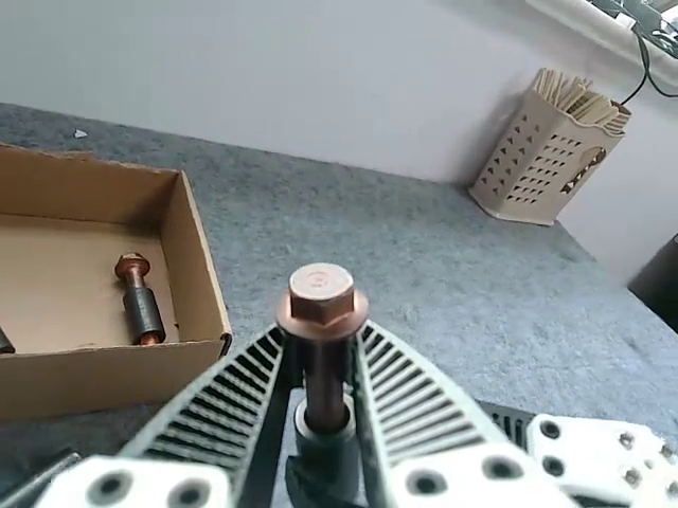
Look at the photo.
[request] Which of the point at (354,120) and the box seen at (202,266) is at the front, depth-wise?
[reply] the box seen at (202,266)
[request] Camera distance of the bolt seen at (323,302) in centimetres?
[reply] 10.8 centimeters
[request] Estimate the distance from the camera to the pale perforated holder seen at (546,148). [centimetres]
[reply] 59.9 centimeters
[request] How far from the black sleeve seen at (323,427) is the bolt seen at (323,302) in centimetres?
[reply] 4.0 centimeters
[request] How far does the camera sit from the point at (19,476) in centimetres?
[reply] 20.6 centimeters
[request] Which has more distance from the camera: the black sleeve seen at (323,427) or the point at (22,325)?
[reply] the point at (22,325)
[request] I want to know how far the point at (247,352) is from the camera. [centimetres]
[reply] 11.1 centimeters
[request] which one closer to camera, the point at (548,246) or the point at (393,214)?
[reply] the point at (393,214)
